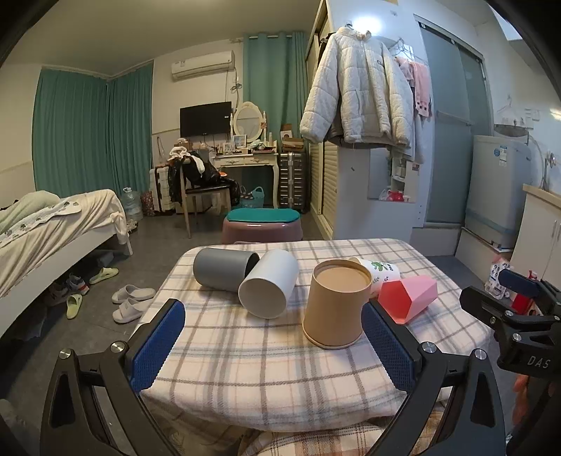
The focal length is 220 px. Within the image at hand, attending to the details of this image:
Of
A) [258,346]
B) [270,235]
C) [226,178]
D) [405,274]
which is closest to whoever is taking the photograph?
[258,346]

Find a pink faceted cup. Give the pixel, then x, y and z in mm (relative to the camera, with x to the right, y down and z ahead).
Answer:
(408,296), at (178, 73, 235)

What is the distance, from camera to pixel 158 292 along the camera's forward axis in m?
0.350

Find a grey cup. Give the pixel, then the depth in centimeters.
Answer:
[220, 268], 33.2 centimeters

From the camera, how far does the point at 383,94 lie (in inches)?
33.03

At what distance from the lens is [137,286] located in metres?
1.183

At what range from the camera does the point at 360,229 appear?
1.334 metres

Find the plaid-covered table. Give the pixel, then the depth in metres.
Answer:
(252, 368), 0.217 metres

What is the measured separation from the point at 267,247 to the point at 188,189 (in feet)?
5.102

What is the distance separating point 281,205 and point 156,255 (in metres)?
1.478

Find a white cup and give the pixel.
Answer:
(268, 287)

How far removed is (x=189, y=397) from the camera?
0.174 metres

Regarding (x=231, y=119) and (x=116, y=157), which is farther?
(x=116, y=157)

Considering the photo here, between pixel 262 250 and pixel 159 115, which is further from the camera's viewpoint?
pixel 159 115

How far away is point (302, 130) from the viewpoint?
0.919 m

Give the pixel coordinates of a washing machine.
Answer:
(498, 189)

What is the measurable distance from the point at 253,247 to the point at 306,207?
6.959ft

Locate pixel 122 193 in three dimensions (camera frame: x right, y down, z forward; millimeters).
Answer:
(-2058, -644, 2394)

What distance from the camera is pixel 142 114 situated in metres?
2.464

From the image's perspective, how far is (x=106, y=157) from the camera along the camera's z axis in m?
2.621

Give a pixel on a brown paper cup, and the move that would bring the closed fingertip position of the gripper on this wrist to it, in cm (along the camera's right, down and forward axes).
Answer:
(336, 305), offset (7.0, 3.7, 9.1)

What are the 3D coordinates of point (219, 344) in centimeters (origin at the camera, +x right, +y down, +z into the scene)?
(-6.9, 13.5, 25.2)

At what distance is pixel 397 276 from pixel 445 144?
1.553 meters
